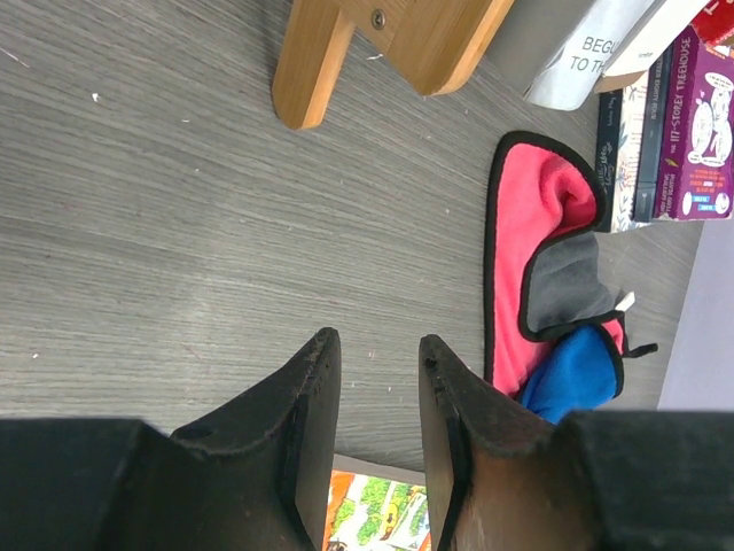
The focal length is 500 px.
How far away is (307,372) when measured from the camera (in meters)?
0.104

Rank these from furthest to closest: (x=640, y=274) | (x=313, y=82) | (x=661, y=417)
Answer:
(x=640, y=274)
(x=313, y=82)
(x=661, y=417)

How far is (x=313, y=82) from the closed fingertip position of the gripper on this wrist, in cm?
13.1

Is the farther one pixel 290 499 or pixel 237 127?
pixel 237 127

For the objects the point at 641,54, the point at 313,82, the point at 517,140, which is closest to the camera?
the point at 641,54

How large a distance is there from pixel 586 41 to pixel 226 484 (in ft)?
0.518

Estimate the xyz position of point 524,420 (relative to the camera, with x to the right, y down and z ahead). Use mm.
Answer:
(25, 23, 76)

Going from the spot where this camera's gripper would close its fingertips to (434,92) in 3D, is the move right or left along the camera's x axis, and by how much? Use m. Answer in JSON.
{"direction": "right", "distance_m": 0.020}

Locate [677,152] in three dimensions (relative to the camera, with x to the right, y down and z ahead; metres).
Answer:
(0.301, -0.119, 0.466)

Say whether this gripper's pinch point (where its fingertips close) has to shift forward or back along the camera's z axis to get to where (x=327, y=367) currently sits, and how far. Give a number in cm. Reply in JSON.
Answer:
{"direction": "back", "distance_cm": 3.7}

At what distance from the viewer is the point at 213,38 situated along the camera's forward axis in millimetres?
229

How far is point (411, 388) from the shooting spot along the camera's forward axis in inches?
14.10

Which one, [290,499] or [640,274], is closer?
[290,499]

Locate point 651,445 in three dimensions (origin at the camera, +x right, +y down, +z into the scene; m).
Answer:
(0.019, 0.012, 0.032)

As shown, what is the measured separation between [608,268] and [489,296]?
0.221m

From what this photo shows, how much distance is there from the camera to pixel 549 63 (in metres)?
0.153

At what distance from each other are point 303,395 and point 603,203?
38.7cm

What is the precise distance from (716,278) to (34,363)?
2.796 feet

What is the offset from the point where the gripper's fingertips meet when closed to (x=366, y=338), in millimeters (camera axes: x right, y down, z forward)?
(-3, 22, 172)

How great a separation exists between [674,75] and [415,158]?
1.042 ft

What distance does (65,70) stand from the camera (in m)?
0.196

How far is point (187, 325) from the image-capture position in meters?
0.244

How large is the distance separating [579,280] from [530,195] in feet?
0.360

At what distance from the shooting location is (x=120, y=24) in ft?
0.672

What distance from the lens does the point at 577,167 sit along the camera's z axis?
1.316 feet

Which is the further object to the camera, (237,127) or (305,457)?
(237,127)

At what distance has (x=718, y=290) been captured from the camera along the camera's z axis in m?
0.727
